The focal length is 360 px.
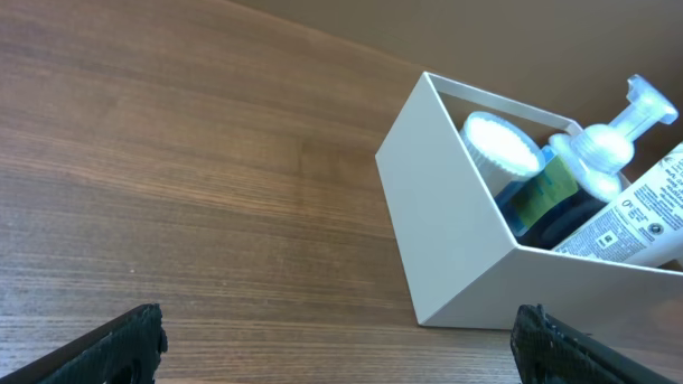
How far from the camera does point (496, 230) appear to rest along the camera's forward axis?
20.1 cm

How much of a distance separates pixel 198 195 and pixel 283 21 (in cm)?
36.3

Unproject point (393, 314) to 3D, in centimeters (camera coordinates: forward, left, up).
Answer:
(25.7, -3.7, -8.7)

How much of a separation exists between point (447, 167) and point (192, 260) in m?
0.182

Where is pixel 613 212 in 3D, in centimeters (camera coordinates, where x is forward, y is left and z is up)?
(27.1, -20.4, -1.5)

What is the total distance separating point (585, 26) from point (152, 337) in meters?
0.732

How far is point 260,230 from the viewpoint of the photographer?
0.870 ft

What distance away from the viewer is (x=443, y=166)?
260 mm

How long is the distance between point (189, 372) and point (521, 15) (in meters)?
0.640

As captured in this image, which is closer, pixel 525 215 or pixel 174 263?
pixel 174 263

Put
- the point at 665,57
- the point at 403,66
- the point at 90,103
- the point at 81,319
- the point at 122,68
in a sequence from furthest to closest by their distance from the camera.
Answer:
the point at 665,57 → the point at 403,66 → the point at 122,68 → the point at 90,103 → the point at 81,319

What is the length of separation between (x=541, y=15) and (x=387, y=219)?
0.477 m

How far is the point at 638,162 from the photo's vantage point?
672 millimetres

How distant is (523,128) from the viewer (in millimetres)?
372

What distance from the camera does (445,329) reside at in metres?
0.265

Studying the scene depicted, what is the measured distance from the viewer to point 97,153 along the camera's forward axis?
25.9cm

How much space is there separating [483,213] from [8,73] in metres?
0.363

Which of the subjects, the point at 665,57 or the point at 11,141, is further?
the point at 665,57

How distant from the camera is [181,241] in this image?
23.6cm

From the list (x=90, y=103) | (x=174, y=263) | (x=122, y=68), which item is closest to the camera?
(x=174, y=263)

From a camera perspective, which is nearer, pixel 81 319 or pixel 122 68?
pixel 81 319

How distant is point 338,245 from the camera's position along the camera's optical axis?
0.282 m

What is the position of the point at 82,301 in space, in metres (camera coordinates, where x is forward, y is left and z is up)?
(0.191, 0.138, -0.059)
